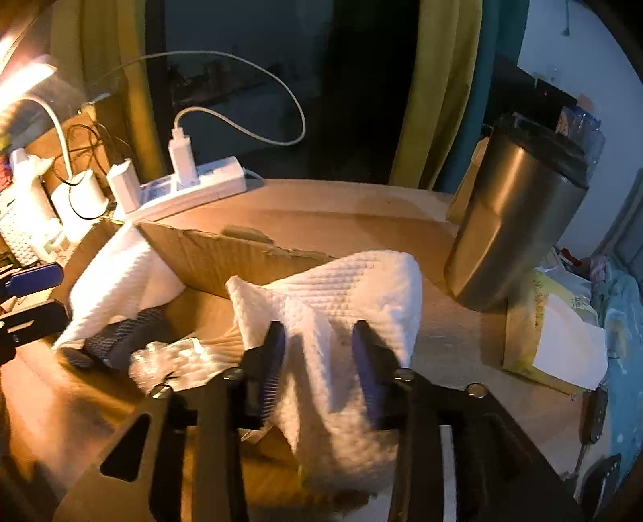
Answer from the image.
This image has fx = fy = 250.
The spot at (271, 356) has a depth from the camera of 9.0 cm.
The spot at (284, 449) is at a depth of 12.4 cm.
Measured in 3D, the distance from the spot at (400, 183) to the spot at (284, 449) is 77.7 cm.
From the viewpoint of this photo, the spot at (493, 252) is 15.4 cm away.
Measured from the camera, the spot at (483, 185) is 14.4 cm away.
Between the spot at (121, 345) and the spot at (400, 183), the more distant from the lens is the spot at (400, 183).
